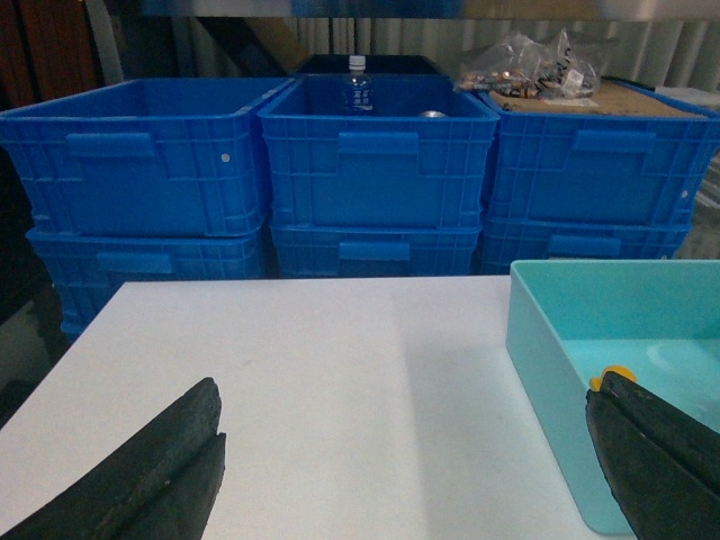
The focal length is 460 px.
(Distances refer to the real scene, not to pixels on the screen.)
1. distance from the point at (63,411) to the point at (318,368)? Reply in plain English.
Close to 24.2 cm.
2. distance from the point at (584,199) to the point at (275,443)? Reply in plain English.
Close to 55.6 cm.
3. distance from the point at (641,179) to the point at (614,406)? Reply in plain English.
Close to 68.0 cm.
